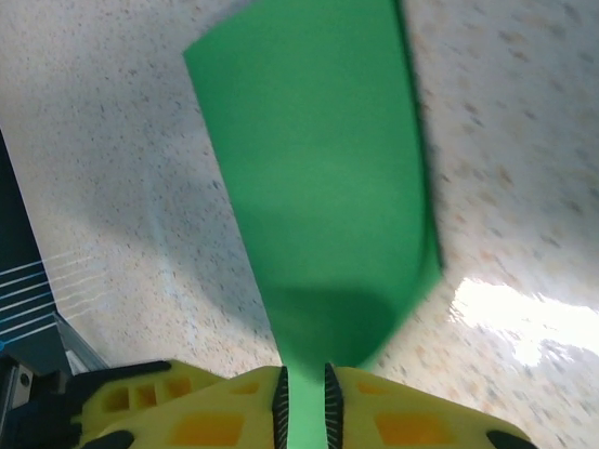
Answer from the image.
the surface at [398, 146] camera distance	12.7 centimeters
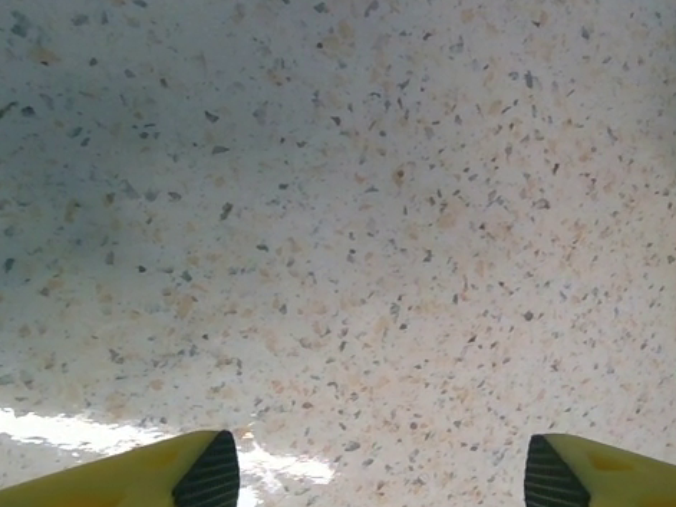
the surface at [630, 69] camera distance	17.9 centimeters
